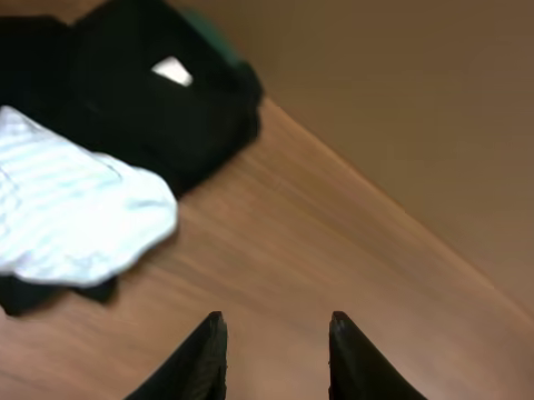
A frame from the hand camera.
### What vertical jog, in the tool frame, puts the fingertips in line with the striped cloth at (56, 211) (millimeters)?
Down by 53 millimeters.

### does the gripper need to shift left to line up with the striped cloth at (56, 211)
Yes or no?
Yes.

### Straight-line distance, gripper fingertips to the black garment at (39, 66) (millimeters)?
About 330 millimeters.

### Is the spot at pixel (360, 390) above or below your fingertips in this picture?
Below.

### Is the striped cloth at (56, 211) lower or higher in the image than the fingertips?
Higher.

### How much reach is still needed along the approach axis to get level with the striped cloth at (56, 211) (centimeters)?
About 16.5 centimeters.

